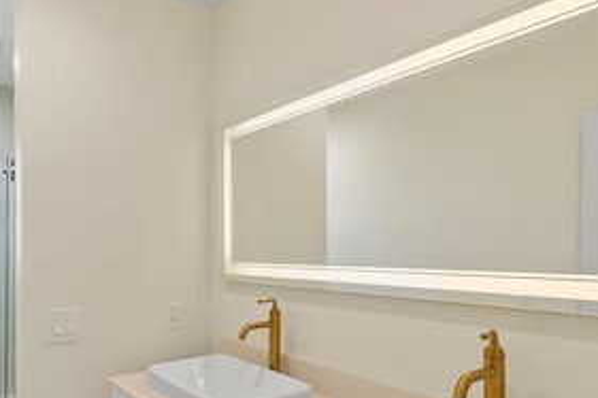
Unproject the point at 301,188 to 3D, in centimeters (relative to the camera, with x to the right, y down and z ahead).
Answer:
(-3, -3, 177)

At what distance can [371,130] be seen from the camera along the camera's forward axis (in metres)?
1.55

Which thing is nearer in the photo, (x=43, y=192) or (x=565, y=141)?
(x=565, y=141)

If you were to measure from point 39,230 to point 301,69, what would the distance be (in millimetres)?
1115

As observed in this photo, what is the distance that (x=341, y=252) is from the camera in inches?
61.8

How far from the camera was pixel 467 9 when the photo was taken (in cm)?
134

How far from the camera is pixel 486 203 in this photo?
128cm

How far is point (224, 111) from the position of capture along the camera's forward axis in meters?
2.05

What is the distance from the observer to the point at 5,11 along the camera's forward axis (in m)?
1.96

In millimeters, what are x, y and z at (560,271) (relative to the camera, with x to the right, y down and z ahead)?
(539, 169, 1136)

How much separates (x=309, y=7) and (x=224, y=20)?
0.53 metres

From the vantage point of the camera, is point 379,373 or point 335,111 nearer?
point 379,373

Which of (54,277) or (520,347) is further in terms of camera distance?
(54,277)

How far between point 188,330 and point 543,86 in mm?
1483

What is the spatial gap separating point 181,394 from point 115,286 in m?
0.59

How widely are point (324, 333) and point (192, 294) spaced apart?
26.2 inches

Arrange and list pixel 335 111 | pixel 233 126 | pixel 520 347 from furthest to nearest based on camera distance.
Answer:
pixel 233 126
pixel 335 111
pixel 520 347

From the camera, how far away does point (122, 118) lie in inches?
69.5

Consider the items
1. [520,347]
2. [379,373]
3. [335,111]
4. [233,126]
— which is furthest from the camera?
[233,126]

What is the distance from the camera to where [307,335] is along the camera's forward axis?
1.62 meters

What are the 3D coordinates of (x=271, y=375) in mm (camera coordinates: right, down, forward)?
(-117, 617, 1550)

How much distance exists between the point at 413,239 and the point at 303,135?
59cm

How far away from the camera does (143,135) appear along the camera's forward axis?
6.01ft
